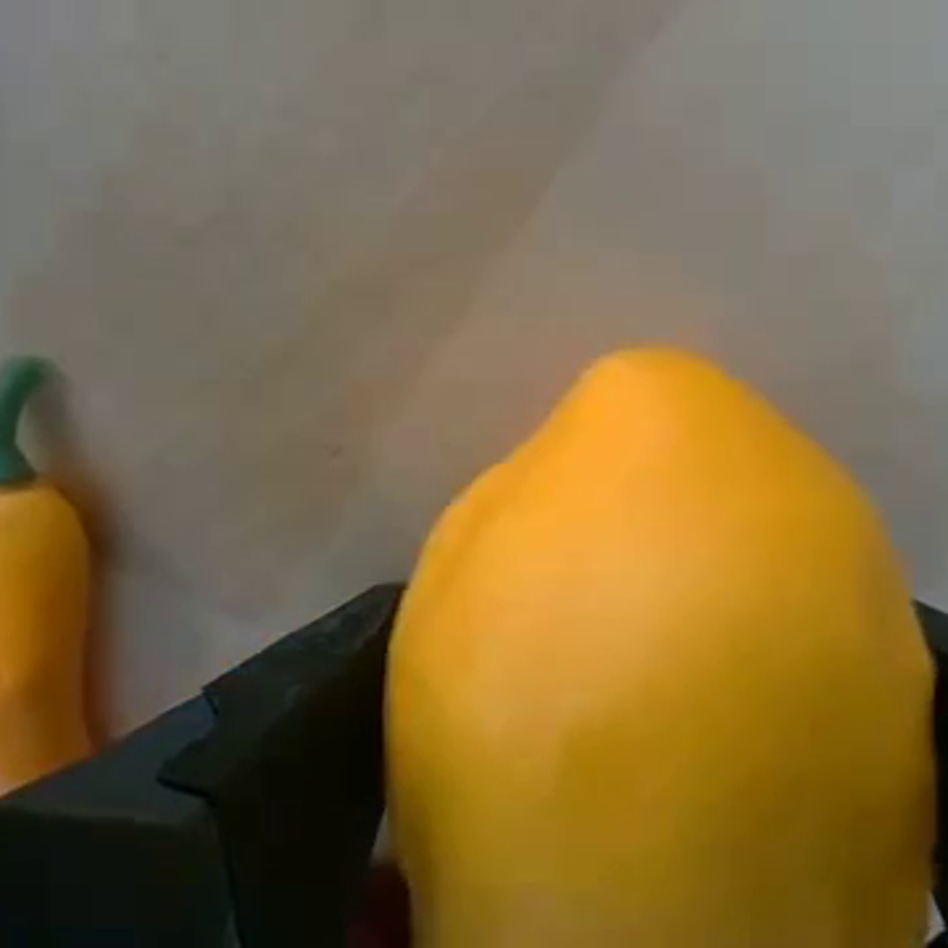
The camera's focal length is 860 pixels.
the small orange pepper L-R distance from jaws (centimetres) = 6.8 to the left
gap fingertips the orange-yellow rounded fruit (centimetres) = 4.3
